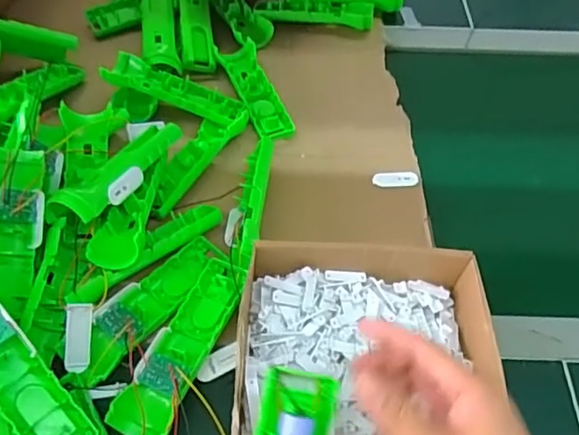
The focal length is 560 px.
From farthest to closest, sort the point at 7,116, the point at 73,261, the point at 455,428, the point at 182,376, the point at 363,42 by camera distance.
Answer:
the point at 363,42
the point at 7,116
the point at 73,261
the point at 182,376
the point at 455,428

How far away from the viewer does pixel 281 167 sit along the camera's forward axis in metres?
0.632

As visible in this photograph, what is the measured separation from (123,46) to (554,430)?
687mm

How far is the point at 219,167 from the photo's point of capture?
627 mm

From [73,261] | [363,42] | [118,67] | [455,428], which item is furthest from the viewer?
[363,42]

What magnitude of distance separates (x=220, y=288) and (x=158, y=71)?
30.4cm

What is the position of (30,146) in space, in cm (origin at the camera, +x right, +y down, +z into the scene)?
(-24.7, -6.7, 52.9)

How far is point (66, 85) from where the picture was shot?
67.9 cm

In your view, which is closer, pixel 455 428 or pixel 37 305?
pixel 455 428

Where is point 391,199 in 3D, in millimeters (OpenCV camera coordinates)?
(110, -19, 599)

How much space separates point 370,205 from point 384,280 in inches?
4.63

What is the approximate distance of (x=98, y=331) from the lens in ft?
1.582

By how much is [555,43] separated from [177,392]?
2.326 ft

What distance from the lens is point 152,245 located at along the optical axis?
1.692 ft

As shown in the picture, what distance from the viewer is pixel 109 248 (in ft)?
1.637

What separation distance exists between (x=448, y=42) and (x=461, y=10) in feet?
0.295

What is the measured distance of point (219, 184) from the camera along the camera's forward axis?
616 mm

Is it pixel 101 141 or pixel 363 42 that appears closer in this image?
pixel 101 141

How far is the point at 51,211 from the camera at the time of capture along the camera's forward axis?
496 millimetres

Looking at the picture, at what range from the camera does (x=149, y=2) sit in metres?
0.752

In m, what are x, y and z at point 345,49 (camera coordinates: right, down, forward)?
(0.077, -0.229, 0.759)

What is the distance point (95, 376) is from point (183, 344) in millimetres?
77
